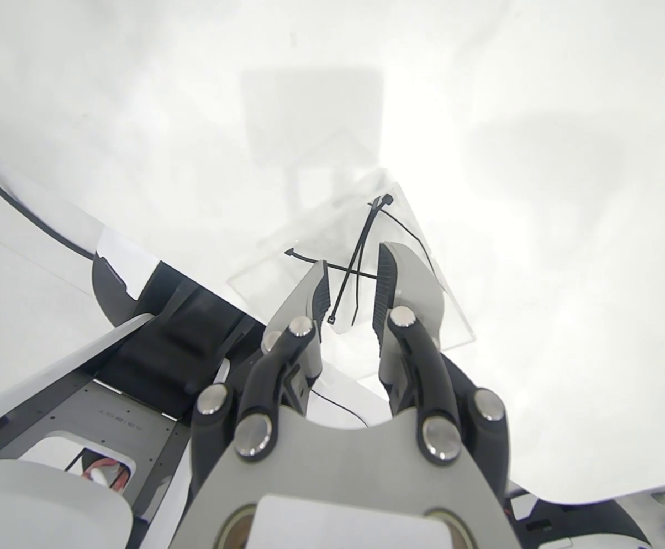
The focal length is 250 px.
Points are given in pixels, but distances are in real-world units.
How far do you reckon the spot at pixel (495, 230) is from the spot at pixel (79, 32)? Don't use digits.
two hundred twenty-six millimetres
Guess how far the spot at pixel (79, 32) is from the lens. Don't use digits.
one hundred thirteen millimetres
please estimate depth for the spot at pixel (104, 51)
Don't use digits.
one hundred sixteen millimetres
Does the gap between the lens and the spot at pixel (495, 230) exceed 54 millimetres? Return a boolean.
true
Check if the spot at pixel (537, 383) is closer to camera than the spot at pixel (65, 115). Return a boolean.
false
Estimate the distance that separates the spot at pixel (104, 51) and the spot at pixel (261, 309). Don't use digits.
one hundred fifty-seven millimetres
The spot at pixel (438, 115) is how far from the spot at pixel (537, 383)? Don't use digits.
two hundred sixteen millimetres
